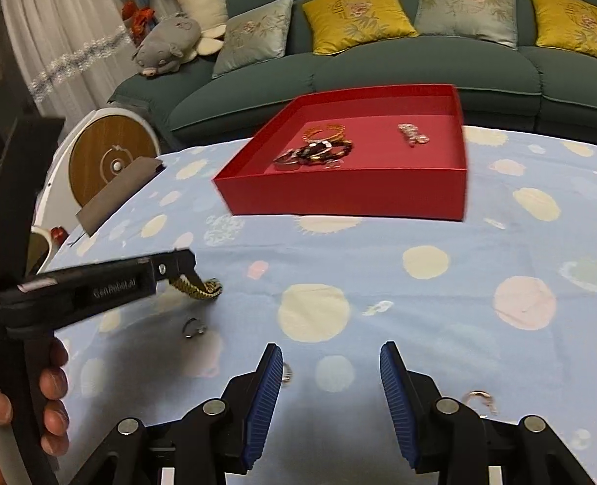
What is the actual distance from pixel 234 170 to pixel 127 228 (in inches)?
8.76

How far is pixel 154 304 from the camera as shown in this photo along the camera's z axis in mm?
269

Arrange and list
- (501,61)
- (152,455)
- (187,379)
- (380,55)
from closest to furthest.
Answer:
1. (152,455)
2. (187,379)
3. (501,61)
4. (380,55)

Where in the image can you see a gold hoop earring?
[480, 399]

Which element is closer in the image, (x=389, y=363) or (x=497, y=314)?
(x=389, y=363)

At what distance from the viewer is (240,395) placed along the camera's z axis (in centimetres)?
8.2

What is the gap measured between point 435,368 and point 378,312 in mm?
54

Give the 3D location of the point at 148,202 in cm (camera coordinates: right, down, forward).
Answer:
(-25.1, -7.0, 45.4)

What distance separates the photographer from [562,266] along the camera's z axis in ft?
0.522

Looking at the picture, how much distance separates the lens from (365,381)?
0.158m

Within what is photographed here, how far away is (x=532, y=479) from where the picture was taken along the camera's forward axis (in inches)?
1.37

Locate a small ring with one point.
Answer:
[287,373]

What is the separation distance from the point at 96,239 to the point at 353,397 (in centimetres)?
49.5

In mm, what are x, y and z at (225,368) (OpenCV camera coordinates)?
(-53, 87, 195)

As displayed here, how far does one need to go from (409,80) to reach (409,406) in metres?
0.887

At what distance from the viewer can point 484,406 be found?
0.401 feet

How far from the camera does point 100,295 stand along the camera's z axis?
11.3 cm

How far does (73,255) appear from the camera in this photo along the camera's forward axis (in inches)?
17.39

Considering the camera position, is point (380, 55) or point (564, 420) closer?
point (564, 420)
